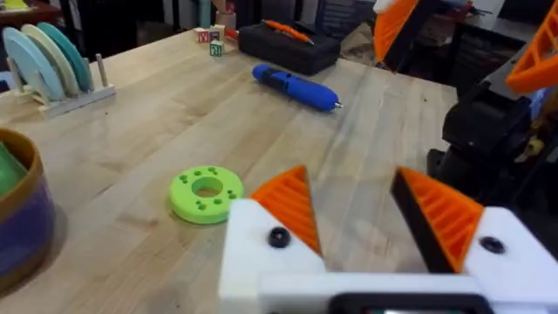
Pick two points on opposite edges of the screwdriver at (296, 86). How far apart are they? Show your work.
Actual size ≈ 4.7 cm
Endpoints: (292, 98), (301, 77)
Apparent size = √((301 − 292)² + (98 − 77)²) = 23 px
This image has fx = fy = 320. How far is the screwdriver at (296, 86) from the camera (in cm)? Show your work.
Distance = focal length × actual size / apparent size = 320 × 4.7 / 23 = 65.4 cm
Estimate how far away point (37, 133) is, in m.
0.463
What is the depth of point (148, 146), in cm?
46.9
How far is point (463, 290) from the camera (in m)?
0.086
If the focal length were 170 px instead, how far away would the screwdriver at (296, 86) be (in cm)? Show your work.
Distance = focal length × actual size / apparent size = 170 × 4.7 / 23 = 34.7 cm
